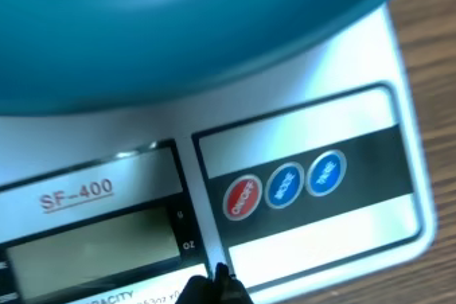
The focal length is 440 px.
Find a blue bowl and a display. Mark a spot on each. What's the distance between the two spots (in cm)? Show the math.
Blue bowl: at (14, 8), depth ≈ 11.7 cm
Display: at (74, 258), depth ≈ 14.0 cm
Offset in the image plane ≈ 7.4 cm
Depth offset = 14.0 - 11.7 = 2.3 cm
Total distance = sqrt(offset in the image plane^2 + depth offset^2) = sqrt(7.4^2 + 2.3^2) = 7.7 cm
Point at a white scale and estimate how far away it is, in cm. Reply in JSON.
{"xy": [260, 176], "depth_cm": 14.3}
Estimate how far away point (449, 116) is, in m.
0.17
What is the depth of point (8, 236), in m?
0.14
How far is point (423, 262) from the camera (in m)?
0.16
